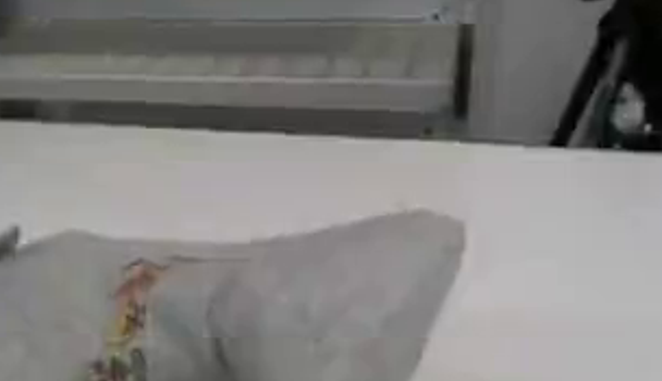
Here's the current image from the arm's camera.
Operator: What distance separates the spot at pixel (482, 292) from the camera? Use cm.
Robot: ~38.7 centimeters
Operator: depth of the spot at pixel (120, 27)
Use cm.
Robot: ~139.8 centimeters
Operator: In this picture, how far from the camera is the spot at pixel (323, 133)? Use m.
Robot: ~1.390 meters
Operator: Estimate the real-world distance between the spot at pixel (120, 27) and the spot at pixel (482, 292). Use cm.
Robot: ~118.1 centimeters
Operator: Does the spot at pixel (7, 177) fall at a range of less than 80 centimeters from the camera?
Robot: yep
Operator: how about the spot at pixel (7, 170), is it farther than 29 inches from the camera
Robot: nope
